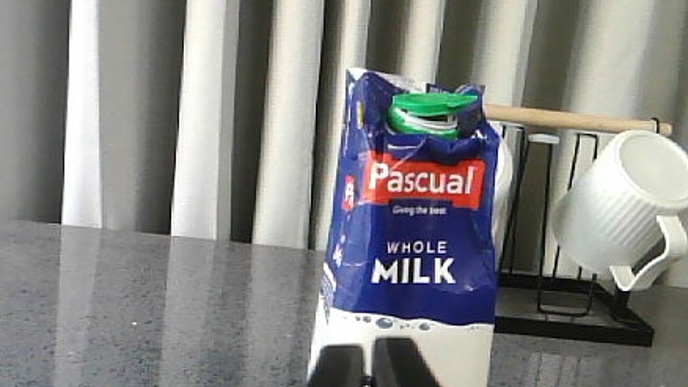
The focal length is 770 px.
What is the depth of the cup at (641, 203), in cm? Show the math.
Actual size ≈ 11.8 cm
Edges: (585, 268), (685, 154)
Size in the image = √((685 - 585)² + (268 - 154)²) = 152 px
Distance from the camera = focal length · actual size / size in the image = 770 · 11.8 / 152 = 59.8 cm
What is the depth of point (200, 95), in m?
0.74
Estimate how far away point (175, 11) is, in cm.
76.1
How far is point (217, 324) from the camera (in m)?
0.56
